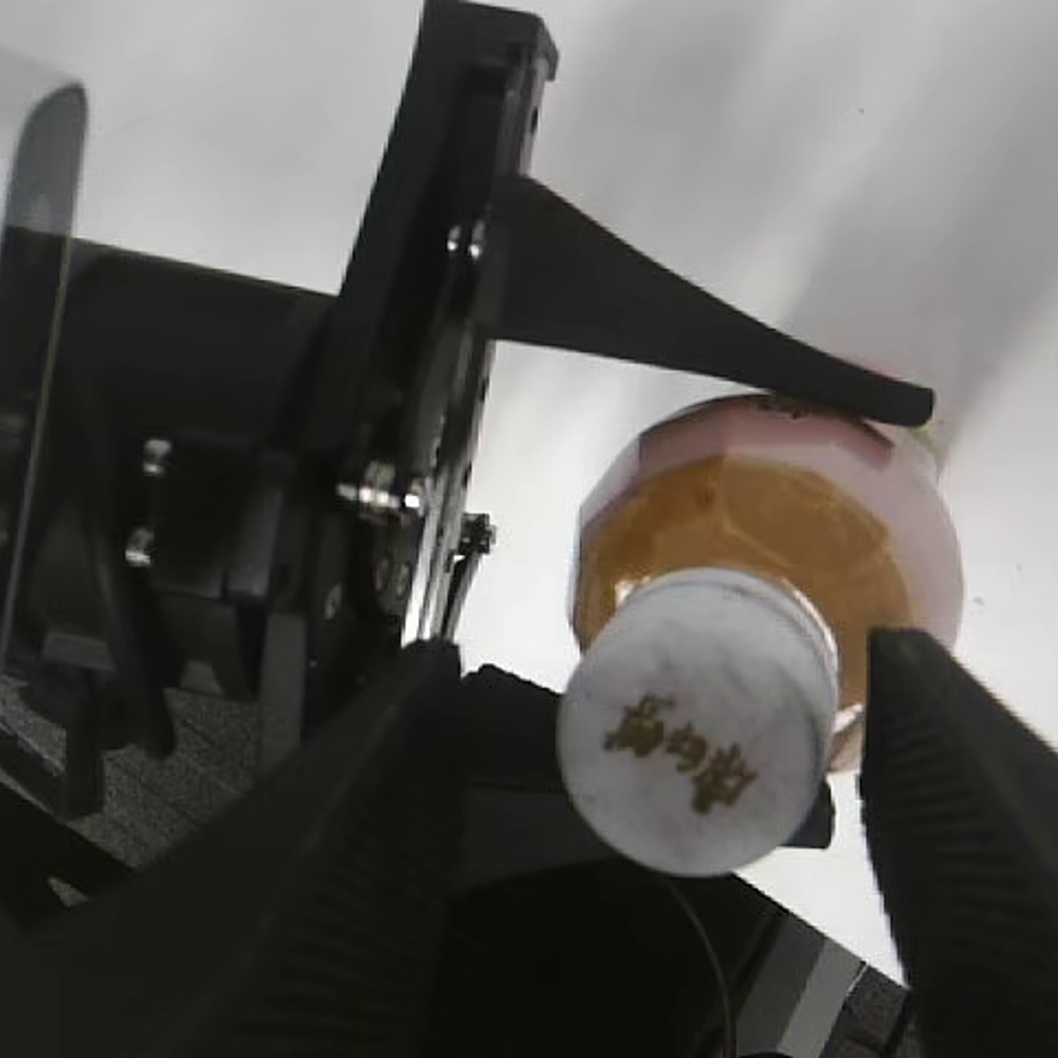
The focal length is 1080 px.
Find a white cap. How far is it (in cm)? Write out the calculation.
Position in the image: (697, 715)
Edges: (650, 864), (746, 576)
Size in the image = √((746 − 650)² + (864 − 576)²) = 304 px
Physical size ≈ 3.3 cm
Depth = focal length × physical size ÷ size in the image = 1080 × 3.3 ÷ 304 = 11.7 cm
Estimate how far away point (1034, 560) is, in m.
0.326
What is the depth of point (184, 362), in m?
0.151
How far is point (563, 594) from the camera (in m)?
0.364
